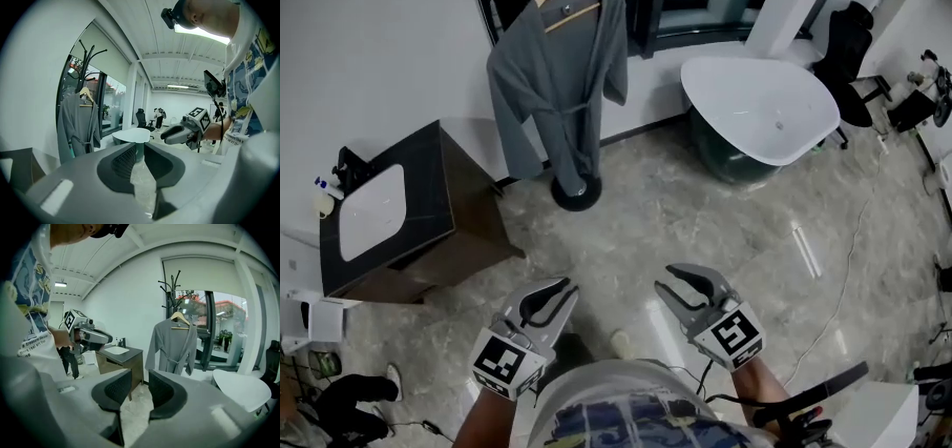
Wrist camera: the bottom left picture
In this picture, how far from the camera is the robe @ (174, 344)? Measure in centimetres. 59.3 cm
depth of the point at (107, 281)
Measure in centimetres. 148.8 cm
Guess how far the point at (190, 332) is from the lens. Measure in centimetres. 54.2 cm
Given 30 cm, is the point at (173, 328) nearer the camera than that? No
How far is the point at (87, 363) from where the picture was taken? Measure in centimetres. 157.1 cm
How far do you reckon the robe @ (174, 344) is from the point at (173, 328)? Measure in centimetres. 15.2 cm
